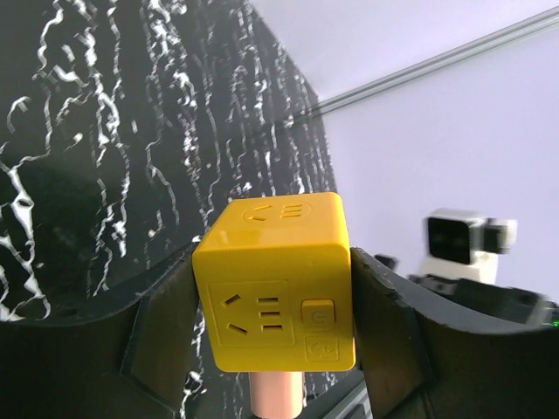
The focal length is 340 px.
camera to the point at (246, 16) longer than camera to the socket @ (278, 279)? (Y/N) Y.
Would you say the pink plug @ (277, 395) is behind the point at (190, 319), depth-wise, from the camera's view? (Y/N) Y.
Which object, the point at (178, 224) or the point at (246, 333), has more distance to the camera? The point at (178, 224).
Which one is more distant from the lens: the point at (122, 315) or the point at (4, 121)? The point at (4, 121).
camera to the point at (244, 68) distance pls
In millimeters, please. 544 mm.
